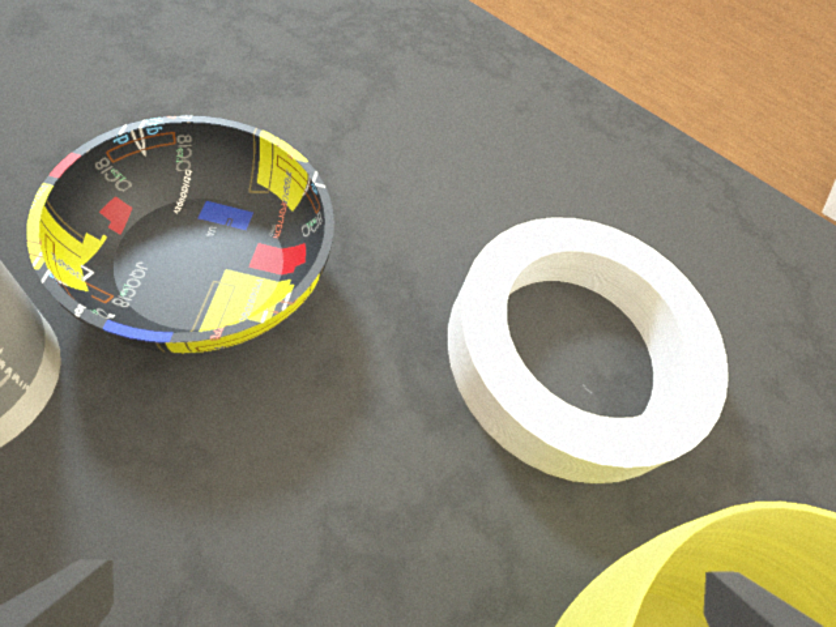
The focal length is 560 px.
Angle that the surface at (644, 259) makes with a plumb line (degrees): 90
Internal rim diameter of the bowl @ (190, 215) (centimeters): 10
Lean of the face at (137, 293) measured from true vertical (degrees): 90
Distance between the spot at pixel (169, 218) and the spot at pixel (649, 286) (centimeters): 20
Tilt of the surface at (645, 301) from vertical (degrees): 0
